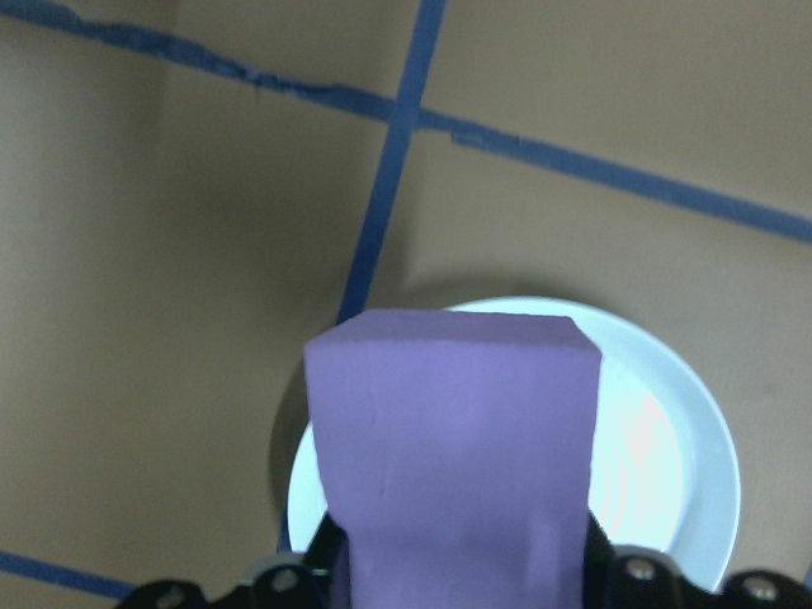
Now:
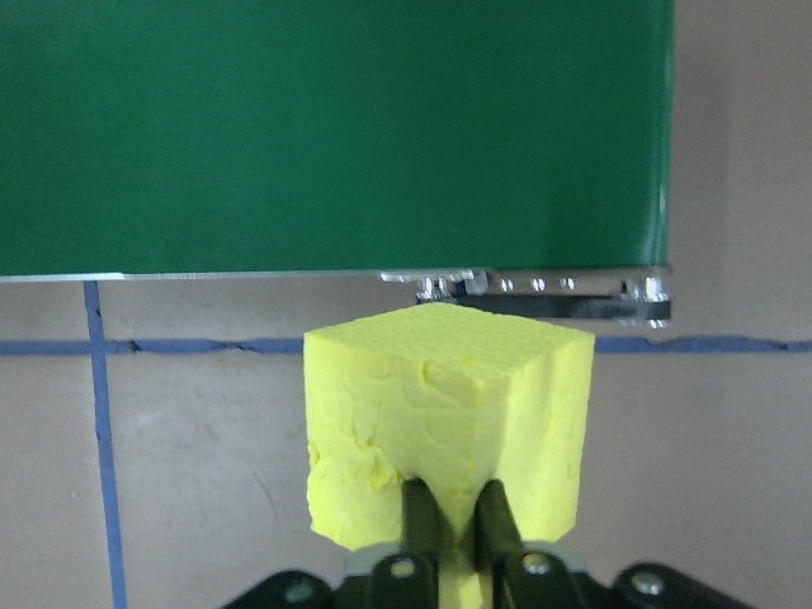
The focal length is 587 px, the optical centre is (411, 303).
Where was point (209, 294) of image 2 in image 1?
out of view
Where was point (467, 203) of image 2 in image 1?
out of view
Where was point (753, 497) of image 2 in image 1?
[181, 286]
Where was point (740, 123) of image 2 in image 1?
out of view
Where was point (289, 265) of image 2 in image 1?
out of view
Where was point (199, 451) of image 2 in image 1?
out of view
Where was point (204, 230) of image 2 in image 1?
out of view
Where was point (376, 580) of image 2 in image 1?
on the gripper
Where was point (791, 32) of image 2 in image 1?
out of view
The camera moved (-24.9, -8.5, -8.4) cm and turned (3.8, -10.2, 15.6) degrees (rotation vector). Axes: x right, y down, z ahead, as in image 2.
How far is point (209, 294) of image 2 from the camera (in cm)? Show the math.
Match in image 1: out of view, so can't triangulate
Estimated depth ≈ 37.1 cm
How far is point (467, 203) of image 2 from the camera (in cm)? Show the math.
Match in image 1: out of view, so can't triangulate
Estimated depth ≈ 27.2 cm
